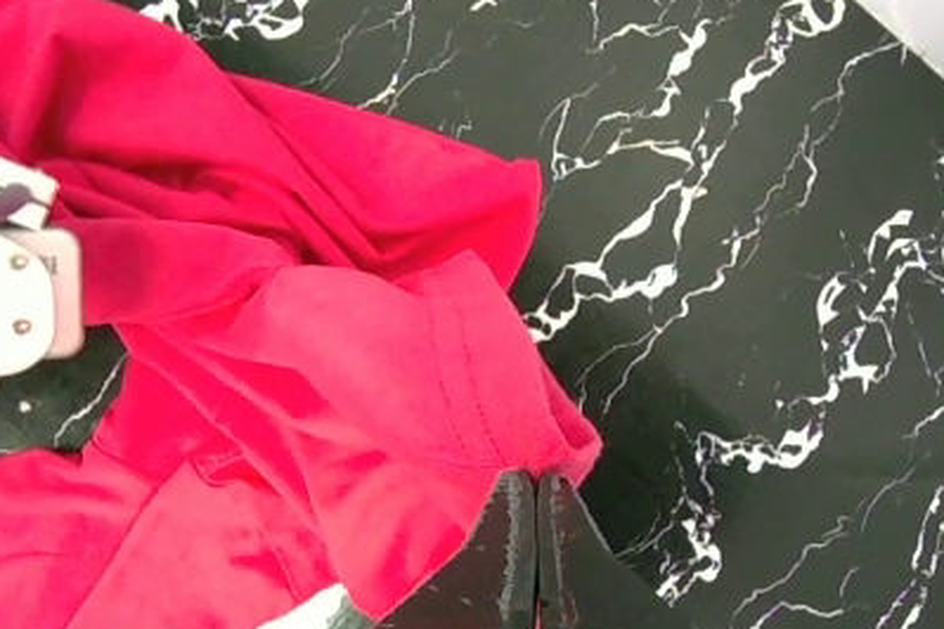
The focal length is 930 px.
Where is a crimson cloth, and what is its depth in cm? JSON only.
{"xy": [304, 336], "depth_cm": 28.6}
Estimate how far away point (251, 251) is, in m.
0.334
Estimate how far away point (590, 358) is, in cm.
44.4
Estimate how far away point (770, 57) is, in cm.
47.0
